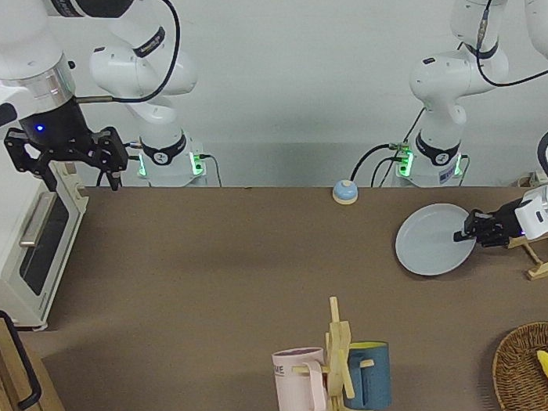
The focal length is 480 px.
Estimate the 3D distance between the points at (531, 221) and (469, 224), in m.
0.146
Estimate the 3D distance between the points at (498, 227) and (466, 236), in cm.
7.6
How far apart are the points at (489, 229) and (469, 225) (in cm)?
4.2
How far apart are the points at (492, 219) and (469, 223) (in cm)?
4.8
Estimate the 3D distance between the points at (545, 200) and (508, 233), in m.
0.102
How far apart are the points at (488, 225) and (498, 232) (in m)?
0.036
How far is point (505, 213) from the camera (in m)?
0.971
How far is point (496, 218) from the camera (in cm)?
98.3
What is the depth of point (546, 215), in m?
0.905
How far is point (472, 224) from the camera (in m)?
1.011
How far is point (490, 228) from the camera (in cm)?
100.9
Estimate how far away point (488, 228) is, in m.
1.014
